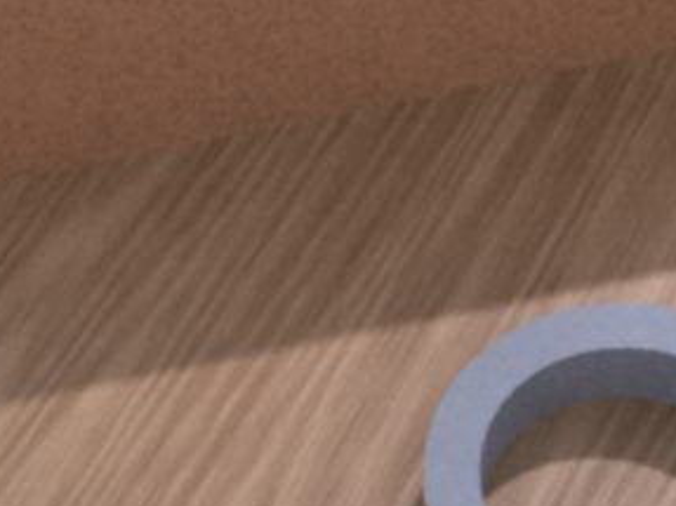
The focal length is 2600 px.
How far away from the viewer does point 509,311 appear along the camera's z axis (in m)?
0.730

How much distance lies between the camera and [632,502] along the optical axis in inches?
27.33

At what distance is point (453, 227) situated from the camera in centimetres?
74.8

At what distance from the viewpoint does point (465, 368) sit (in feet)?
2.268
